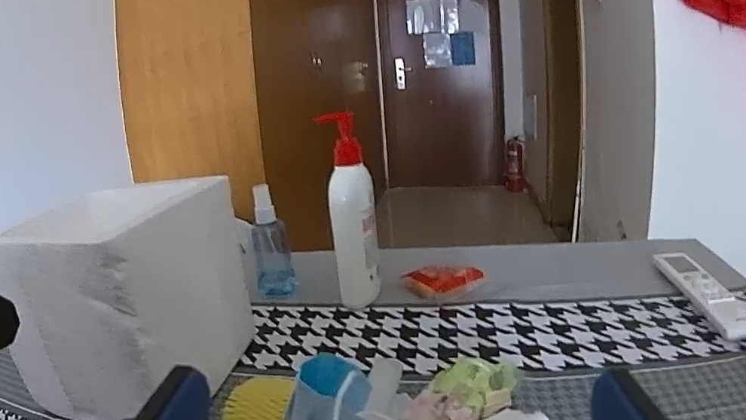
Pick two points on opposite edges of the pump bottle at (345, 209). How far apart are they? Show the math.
Real span ≈ 4.7 cm
Endpoints: (329, 212), (375, 206)
Span in pixels = √((375 - 329)² + (212 - 206)²) = 46 px
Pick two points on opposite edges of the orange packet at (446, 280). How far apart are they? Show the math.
Real span ≈ 8.5 cm
Endpoints: (404, 282), (482, 279)
Span in pixels = √((482 - 404)² + (282 - 279)²) = 78 px
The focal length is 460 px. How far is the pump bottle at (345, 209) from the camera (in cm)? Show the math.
Distance from the camera = focal length × real span / span in pixels = 460 × 4.7 / 46 = 47.0 cm
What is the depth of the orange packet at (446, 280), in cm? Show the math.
Distance from the camera = focal length × real span / span in pixels = 460 × 8.5 / 78 = 50.1 cm
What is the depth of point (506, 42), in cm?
354.4
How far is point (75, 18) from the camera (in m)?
1.16
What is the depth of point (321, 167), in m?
2.16
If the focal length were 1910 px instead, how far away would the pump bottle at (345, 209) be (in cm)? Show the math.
Distance from the camera = focal length × real span / span in pixels = 1910 × 4.7 / 46 = 195.2 cm
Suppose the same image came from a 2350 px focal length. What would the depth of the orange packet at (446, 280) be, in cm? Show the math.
Distance from the camera = focal length × real span / span in pixels = 2350 × 8.5 / 78 = 256.1 cm
